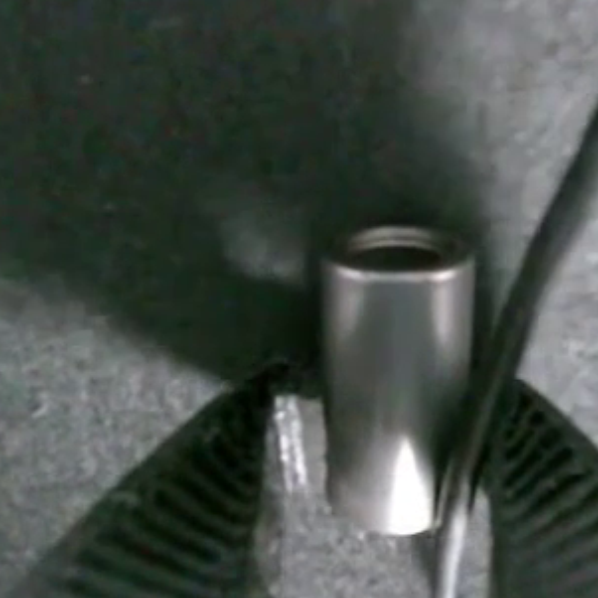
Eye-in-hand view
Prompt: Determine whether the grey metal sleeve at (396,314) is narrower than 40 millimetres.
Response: yes

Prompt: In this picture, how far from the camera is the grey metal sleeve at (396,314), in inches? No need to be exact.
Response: about 4 inches

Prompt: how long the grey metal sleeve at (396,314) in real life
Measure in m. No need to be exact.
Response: about 0.04 metres

